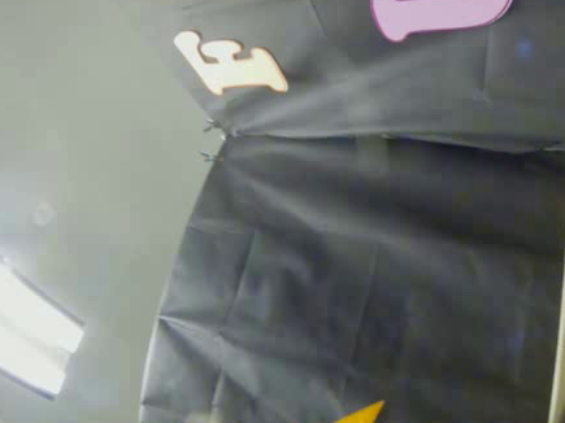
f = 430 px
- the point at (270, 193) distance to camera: 1.3 meters.
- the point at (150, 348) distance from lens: 1.2 meters.
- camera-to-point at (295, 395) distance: 0.9 meters.
